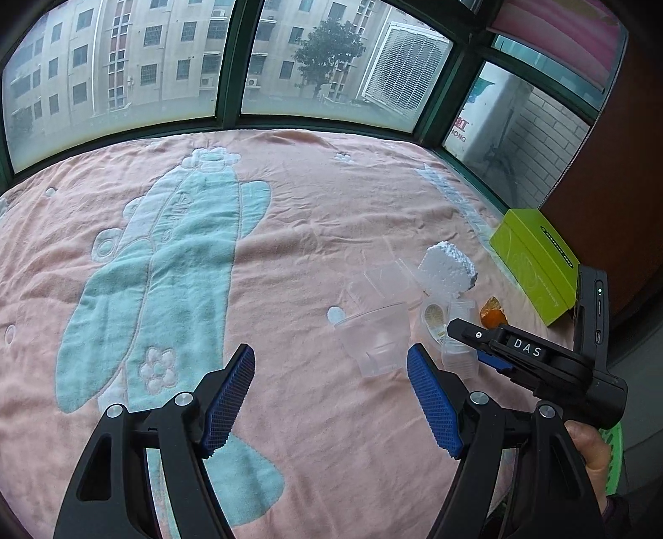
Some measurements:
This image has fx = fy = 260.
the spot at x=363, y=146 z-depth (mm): 564
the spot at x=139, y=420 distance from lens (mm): 59
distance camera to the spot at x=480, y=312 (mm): 300
